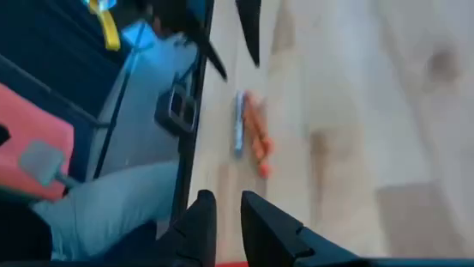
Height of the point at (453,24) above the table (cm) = 0.0
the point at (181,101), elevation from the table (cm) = 3.6
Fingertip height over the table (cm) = 14.5
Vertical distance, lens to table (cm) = 23.7
